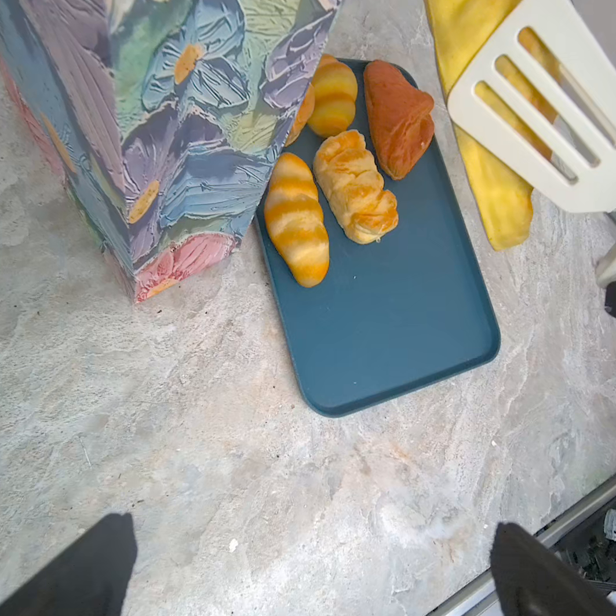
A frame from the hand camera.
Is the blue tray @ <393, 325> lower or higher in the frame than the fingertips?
In the frame, the blue tray @ <393, 325> appears higher than the fingertips.

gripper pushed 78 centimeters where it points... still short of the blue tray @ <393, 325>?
nope

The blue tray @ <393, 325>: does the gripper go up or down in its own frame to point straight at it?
Move down.

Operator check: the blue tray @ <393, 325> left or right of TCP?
Confirmed: right.

